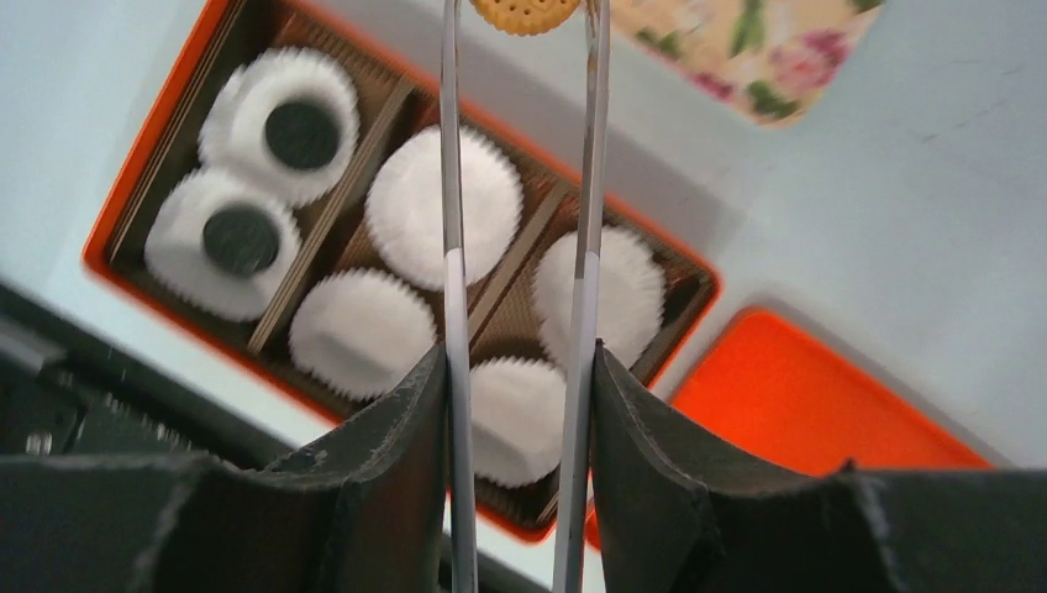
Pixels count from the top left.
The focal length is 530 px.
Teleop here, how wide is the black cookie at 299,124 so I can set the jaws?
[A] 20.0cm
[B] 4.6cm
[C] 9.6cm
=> B
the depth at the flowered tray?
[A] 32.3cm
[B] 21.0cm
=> A
